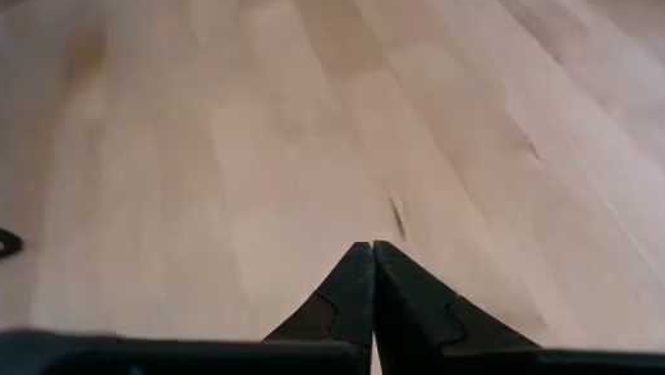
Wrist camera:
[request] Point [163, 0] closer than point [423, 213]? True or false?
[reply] false
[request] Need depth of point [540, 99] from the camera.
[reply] approximately 26.6 cm
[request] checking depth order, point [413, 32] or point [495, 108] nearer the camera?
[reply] point [495, 108]
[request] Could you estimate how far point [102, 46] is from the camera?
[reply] approximately 41.0 cm
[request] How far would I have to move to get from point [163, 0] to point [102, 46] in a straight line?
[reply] approximately 7.9 cm
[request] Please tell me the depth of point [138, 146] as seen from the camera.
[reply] approximately 32.3 cm
